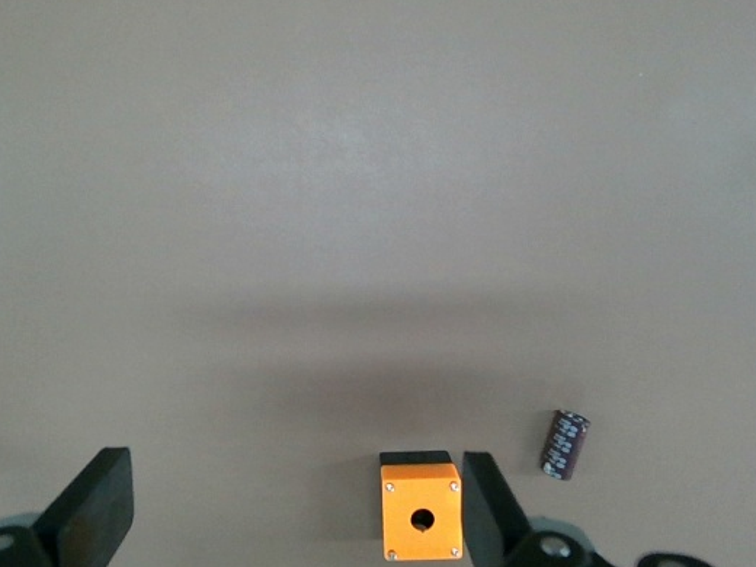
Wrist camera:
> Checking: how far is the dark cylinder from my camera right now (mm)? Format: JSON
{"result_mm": 542}
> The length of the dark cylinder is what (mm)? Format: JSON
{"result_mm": 68}
